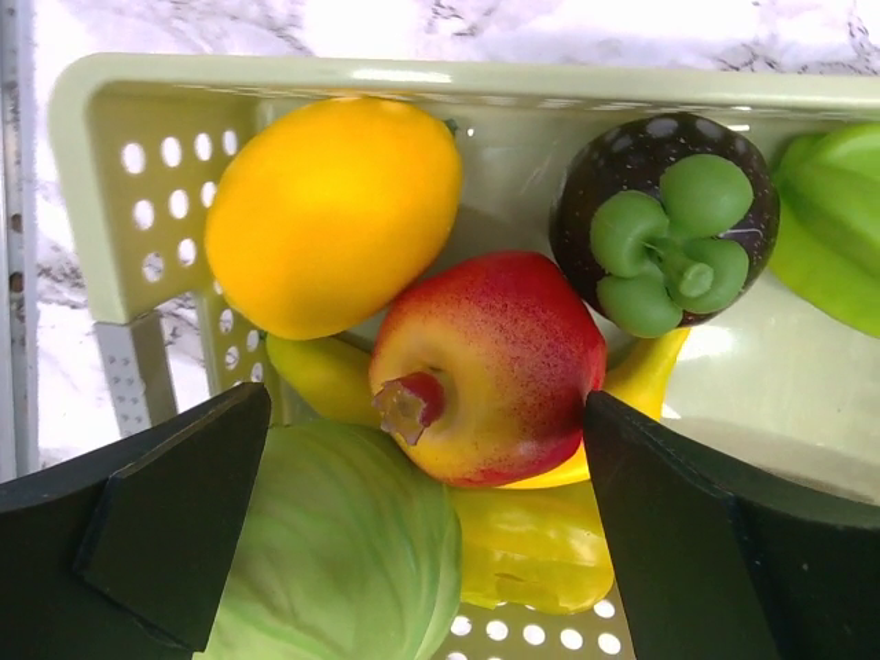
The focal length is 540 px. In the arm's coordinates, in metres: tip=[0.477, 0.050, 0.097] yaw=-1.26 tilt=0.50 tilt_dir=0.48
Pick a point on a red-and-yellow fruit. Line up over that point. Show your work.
Red-and-yellow fruit: at (488, 365)
Where the gripper would land: (420, 404)
Offset right in the image ≈ 0.019 m
Offset up in the image ≈ 0.013 m
Image right, in the arm's axes = (cos(yaw), sin(yaw)) = (cos(-1.26), sin(-1.26)) = (0.306, -0.952)
Image up, in the arm's axes = (-sin(yaw), cos(yaw)) = (0.952, 0.306)
Move = offset right · image right + offset up · image up = 0.019 · (0.306, -0.952) + 0.013 · (0.952, 0.306) = (0.018, -0.014) m
New position = tip + move = (0.477, 0.050) + (0.018, -0.014) = (0.495, 0.036) m
Length of the move = √(0.018² + (-0.014)²) = 0.023 m
Lined up already (within 0.02 m)? 0.023 ≥ 0.02, so no
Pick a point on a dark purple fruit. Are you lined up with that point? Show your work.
Dark purple fruit: at (619, 158)
Where the gripper would land: (420, 404)
Offset right in the image ≈ 0.052 m
Offset up in the image ≈ 0.063 m
Image right, in the arm's axes = (cos(yaw), sin(yaw)) = (cos(-1.26), sin(-1.26)) = (0.306, -0.952)
Image up, in the arm's axes = (-sin(yaw), cos(yaw)) = (0.952, 0.306)
Move = offset right · image right + offset up · image up = 0.052 · (0.306, -0.952) + 0.063 · (0.952, 0.306) = (0.076, -0.030) m
New position = tip + move = (0.477, 0.050) + (0.076, -0.030) = (0.553, 0.020) m
Length of the move = √(0.076² + (-0.030)²) = 0.082 m
Lined up (within 0.02 m)? 0.082 ≥ 0.02, so no
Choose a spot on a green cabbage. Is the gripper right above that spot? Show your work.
Green cabbage: at (344, 564)
Where the gripper would land: (420, 404)
Offset right in the image ≈ -0.017 m
Offset up in the image ≈ -0.034 m
Image right, in the arm's axes = (cos(yaw), sin(yaw)) = (cos(-1.26), sin(-1.26)) = (0.306, -0.952)
Image up, in the arm's axes = (-sin(yaw), cos(yaw)) = (0.952, 0.306)
Move = offset right · image right + offset up · image up = -0.017 · (0.306, -0.952) + (-0.034) · (0.952, 0.306) = (-0.038, 0.006) m
New position = tip + move = (0.477, 0.050) + (-0.038, 0.006) = (0.439, 0.056) m
Length of the move = √((-0.038)² + 0.006²) = 0.038 m
Lined up (within 0.02 m)? 0.038 ≥ 0.02, so no
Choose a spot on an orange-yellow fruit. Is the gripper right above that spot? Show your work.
Orange-yellow fruit: at (330, 206)
Where the gripper would land: (420, 404)
Offset right in the image ≈ -0.026 m
Offset up in the image ≈ 0.050 m
Image right, in the arm's axes = (cos(yaw), sin(yaw)) = (cos(-1.26), sin(-1.26)) = (0.306, -0.952)
Image up, in the arm's axes = (-sin(yaw), cos(yaw)) = (0.952, 0.306)
Move = offset right · image right + offset up · image up = -0.026 · (0.306, -0.952) + 0.050 · (0.952, 0.306) = (0.040, 0.040) m
New position = tip + move = (0.477, 0.050) + (0.040, 0.040) = (0.517, 0.090) m
Length of the move = √(0.040² + 0.040²) = 0.057 m
Lined up (within 0.02 m)? 0.057 ≥ 0.02, so no
